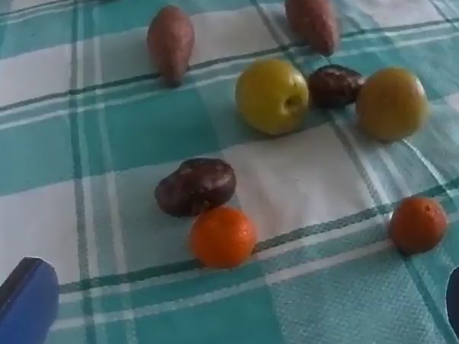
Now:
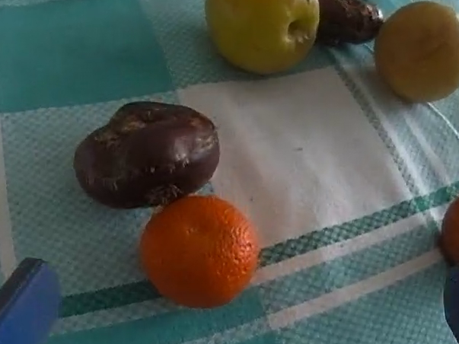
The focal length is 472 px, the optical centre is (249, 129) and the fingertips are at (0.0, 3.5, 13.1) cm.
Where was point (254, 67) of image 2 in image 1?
[269, 131]
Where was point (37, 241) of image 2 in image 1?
[137, 241]
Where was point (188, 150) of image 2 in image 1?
[211, 181]
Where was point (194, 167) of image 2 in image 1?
[216, 190]
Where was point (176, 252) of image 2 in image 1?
[207, 239]
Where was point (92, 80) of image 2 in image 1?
[172, 148]
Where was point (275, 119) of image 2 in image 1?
[283, 162]
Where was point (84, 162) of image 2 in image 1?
[160, 193]
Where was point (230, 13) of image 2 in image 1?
[249, 98]
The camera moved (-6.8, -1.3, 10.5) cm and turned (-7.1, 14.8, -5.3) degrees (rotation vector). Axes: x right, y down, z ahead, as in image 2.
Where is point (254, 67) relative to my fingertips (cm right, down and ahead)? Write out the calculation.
Match in image 1: (269, 131)
Lens distortion: small
Without the rotation = (269, 131) rotated by (7.1, -14.8, 5.3) degrees = (148, 67)
Shift in x = 148 - 254 = -106 px
Pixels from centre = 148 - 249 = -101 px
Depth = (focal length * move right - pixels from centre * move ahead) / shift = (472 * (-6.8) - (-101) * 10.5) / (-106) = (-3209.6 - (-1060.5)) / (-106) = -2149.1 / (-106) = 20.3 cm
Right of the camera = (x - centre x) * depth / focal length = (254 - 249) * 20.3 / 472 = 0.2 cm
Down from the camera = (y - centre y) * depth / focal length = (67 - 129) * 20.3 / 472 = -2.7 cm
From the fingertips = (right, down, depth) - fingertips = (0.2, -2.7, 20.3) - (0.0, 3.5, 13.1) = (0.2, -6.2, 7.2) cm
Is that point where the fingertips would close? no
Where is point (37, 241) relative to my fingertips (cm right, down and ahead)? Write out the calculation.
Match in image 1: (137, 241)
Lens distortion: large, but it mostly cancels out here
Without the rotation = (137, 241) rotated by (7.1, -14.8, 5.3) degrees = (-8, 171)
Shift in y = 171 - 241 = -70 px
Pixels from centre = 171 - 129 = 42 px
Depth = (focal length * move down - pixels from centre * move ahead) / shift = (472 * (-1.3) - 42 * 10.5) / (-70) = (-613.6 - 441) / (-70) = -1054.6 / (-70) = 15.1 cm
Right of the camera: about -7.5 cm
Down from the camera: about 4.0 cm
From the fingertips = (right, down, depth) - fingertips = (-7.5, 4.0, 15.1) - (0.0, 3.5, 13.1) = (-7.5, 0.5, 2.0) cm
Is that point where the fingertips would close? no
